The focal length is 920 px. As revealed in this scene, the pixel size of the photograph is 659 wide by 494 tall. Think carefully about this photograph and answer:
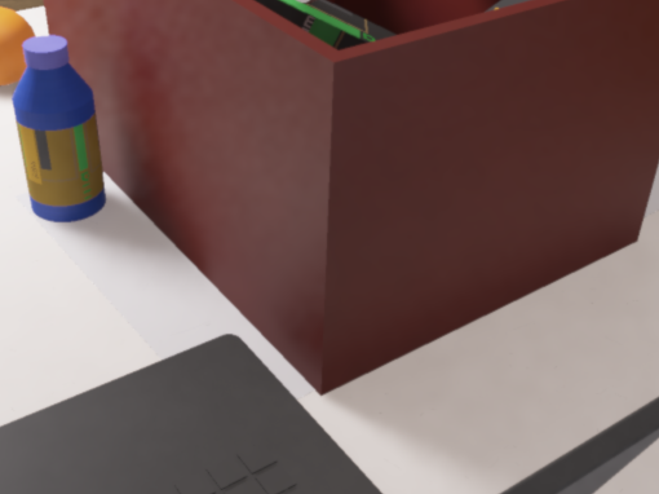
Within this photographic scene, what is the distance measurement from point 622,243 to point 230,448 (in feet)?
1.156

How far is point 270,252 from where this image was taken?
1.830ft

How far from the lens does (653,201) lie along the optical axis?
76.0 cm

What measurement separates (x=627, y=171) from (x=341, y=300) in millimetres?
251

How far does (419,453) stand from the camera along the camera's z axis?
530mm

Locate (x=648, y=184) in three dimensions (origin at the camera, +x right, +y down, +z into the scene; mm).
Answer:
(235, -46, 677)

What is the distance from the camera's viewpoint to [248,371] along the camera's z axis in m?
0.562

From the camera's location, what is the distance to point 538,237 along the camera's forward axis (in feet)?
2.042

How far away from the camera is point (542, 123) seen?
560 millimetres

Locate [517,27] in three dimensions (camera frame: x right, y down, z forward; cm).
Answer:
(10.3, -12.0, 50.3)

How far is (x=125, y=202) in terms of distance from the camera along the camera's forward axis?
73.2cm

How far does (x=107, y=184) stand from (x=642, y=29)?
426 mm

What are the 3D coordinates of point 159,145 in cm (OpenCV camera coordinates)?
(-11.9, -7.1, 64.8)

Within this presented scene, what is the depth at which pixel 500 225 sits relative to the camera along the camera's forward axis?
23.18 inches

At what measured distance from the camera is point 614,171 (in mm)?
639
